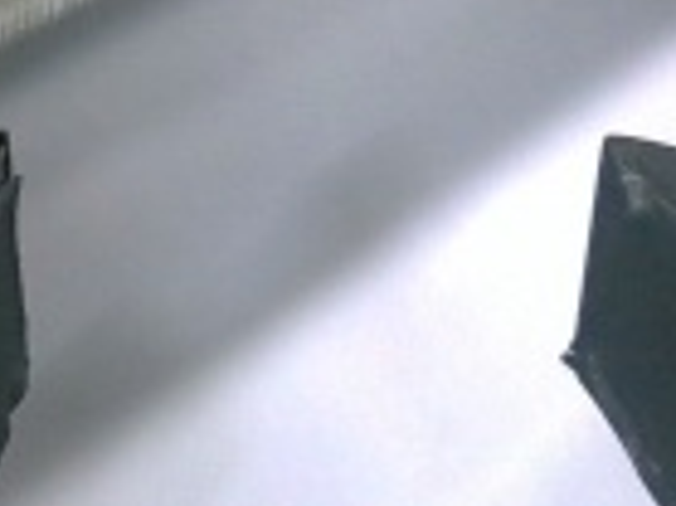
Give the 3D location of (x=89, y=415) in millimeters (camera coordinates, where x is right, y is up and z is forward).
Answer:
(-33, -22, 139)

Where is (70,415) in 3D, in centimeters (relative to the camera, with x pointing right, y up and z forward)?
(-3.6, -2.2, 13.8)

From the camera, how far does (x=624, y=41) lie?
0.637 ft

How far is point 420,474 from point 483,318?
0.088ft

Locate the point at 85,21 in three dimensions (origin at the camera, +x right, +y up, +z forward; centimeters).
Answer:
(-4.1, 3.8, 16.8)

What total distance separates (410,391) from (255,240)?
0.032 meters

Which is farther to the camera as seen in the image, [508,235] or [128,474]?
[508,235]

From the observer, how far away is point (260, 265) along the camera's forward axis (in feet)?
0.511

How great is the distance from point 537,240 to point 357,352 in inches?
1.44

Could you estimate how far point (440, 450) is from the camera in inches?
5.85

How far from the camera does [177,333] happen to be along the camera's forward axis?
0.484 feet

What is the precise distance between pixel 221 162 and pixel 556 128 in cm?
5.8

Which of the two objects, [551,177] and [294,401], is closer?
[294,401]

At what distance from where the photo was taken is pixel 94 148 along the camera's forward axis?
0.158 meters

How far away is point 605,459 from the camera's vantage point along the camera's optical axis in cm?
15.4

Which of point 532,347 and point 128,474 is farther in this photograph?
point 532,347

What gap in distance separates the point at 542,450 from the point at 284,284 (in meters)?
0.043

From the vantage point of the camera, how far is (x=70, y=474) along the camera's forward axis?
13.5 centimetres

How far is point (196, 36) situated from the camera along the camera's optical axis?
17.3 centimetres

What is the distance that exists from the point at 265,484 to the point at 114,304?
0.107 feet

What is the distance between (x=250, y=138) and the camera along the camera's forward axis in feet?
0.544
